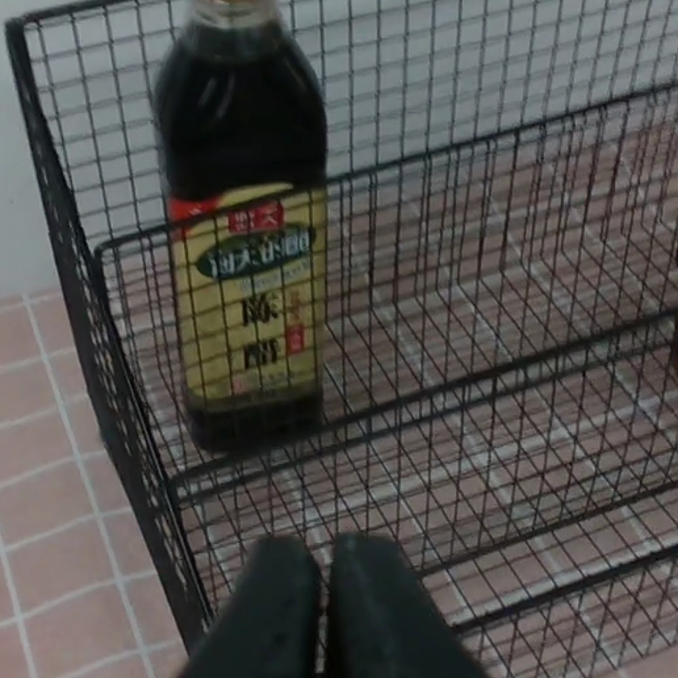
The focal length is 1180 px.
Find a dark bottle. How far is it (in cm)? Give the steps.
Position in the image: (237, 96)
Opposite edges: (164, 180), (325, 163)
Size in the image = sqrt((325 - 164)^2 + (180 - 163)^2) = 162 px
Real size: about 6.3 cm
Distance from the camera = focal length * real size / size in the image = 1180 * 6.3 / 162 = 45.9 cm
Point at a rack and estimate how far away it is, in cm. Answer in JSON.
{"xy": [518, 30], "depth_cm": 69.9}
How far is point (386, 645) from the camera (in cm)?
9.1
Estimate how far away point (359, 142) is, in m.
0.71
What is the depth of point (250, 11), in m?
0.41
